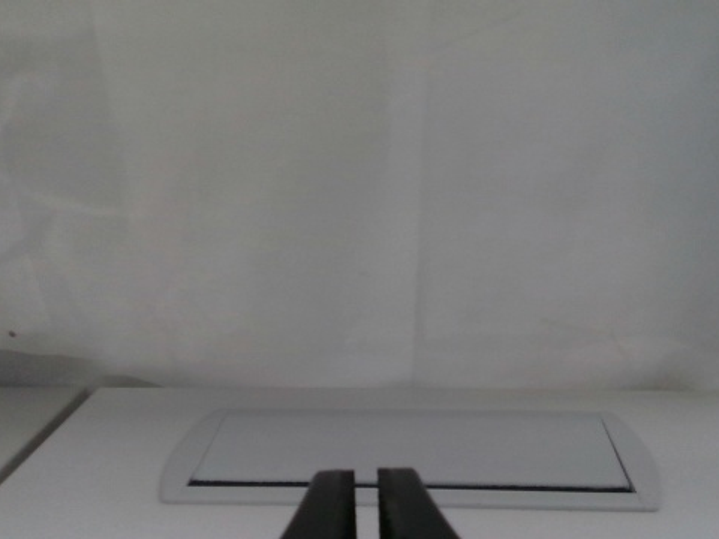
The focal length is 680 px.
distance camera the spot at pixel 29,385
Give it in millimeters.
636 mm

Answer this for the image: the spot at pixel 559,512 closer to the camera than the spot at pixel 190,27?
yes

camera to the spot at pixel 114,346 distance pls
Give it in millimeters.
613 mm

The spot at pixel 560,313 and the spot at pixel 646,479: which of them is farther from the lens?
the spot at pixel 560,313

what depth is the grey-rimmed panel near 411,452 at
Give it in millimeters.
488 mm

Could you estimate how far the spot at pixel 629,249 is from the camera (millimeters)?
521 mm

